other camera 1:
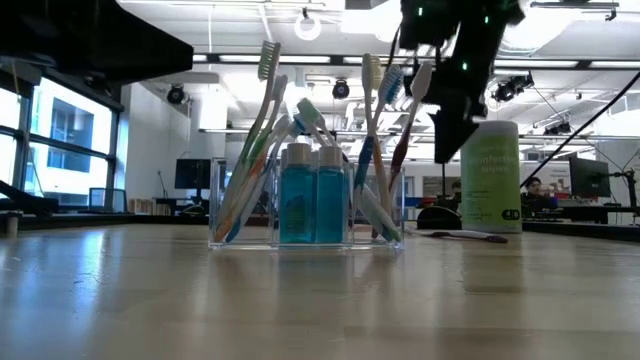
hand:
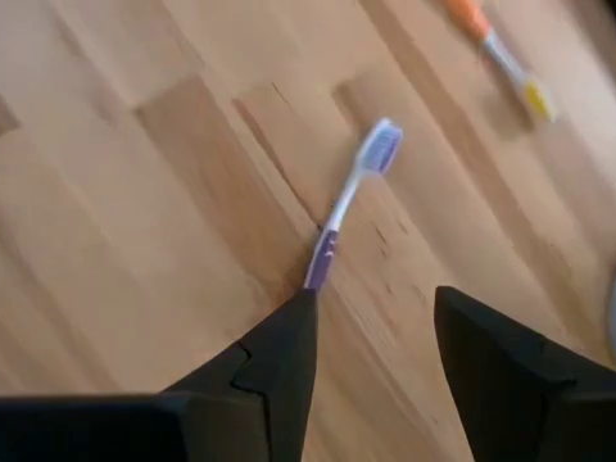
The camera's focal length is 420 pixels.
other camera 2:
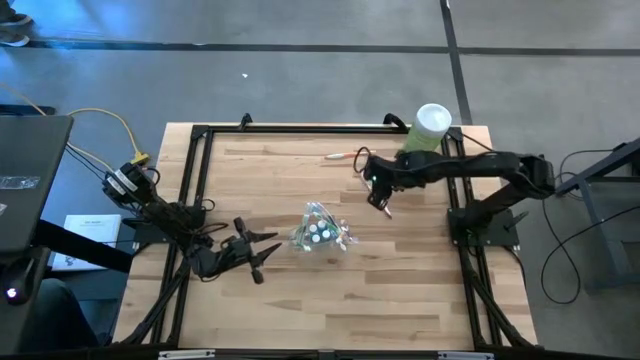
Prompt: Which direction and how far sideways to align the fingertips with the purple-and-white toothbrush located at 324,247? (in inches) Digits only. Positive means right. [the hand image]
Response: -0.8

